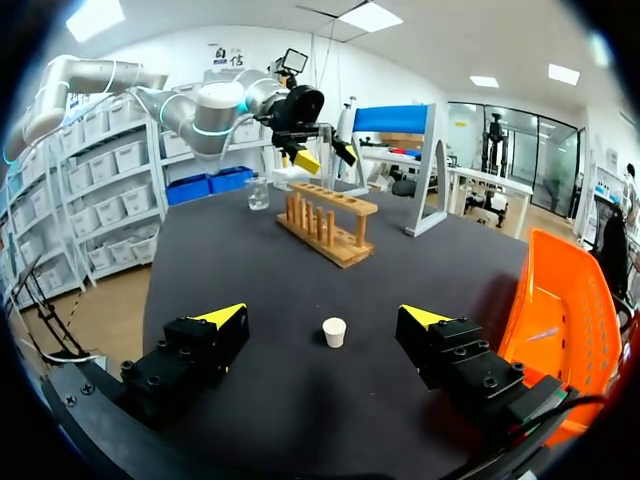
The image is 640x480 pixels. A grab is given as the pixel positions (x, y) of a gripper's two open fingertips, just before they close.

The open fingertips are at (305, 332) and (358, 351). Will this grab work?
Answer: Yes

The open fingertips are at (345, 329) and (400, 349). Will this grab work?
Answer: No

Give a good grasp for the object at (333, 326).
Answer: [[313, 337], [355, 336]]

